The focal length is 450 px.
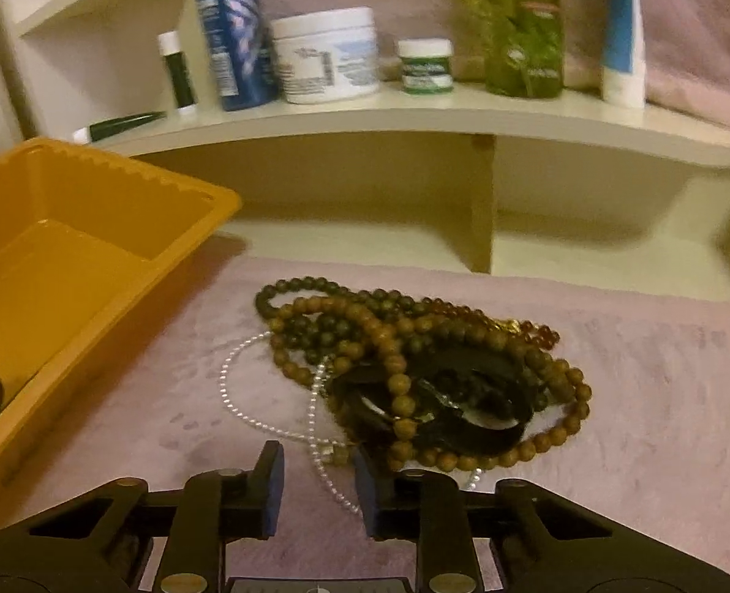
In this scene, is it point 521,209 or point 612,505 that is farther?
point 521,209

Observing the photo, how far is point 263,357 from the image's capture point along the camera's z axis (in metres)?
0.222

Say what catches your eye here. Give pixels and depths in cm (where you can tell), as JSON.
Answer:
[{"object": "pink cloth-covered desk", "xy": [656, 385], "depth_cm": 17.8}, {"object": "thin white pearl strand", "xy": [245, 418]}]

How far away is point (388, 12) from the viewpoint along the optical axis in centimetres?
25.9

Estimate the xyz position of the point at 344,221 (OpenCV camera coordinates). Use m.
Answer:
(-0.015, -0.057, 0.344)

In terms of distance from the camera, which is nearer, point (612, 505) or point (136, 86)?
point (612, 505)

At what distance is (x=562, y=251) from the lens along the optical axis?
285mm

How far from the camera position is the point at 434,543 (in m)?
0.065

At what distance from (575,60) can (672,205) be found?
131mm

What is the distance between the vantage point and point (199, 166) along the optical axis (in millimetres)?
380

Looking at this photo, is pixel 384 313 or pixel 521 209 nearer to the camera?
pixel 384 313

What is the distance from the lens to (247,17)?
0.249m

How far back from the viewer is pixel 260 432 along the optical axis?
183mm

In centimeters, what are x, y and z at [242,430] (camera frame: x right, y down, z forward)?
(-5.2, 5.7, 18.4)

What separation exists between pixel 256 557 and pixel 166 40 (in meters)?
0.335

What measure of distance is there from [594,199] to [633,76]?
11.2 cm

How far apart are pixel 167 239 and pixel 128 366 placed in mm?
103

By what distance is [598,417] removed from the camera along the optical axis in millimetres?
169
